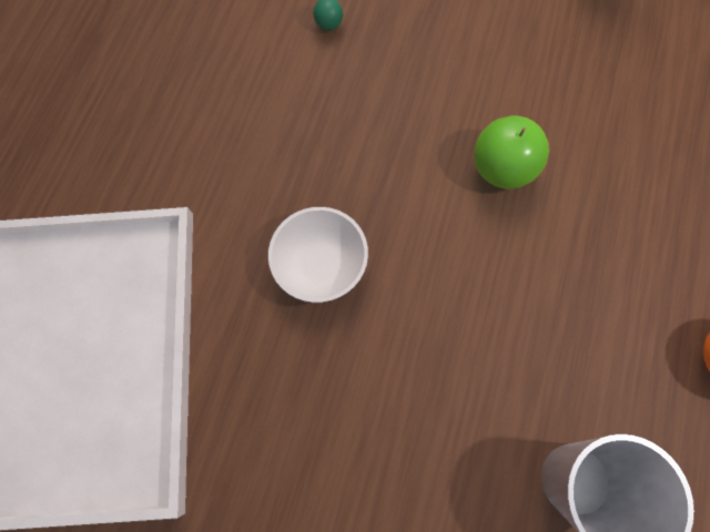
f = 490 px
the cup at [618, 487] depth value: 36.5 cm
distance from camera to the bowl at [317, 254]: 43.4 cm
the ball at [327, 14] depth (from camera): 47.9 cm
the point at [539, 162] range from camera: 40.7 cm
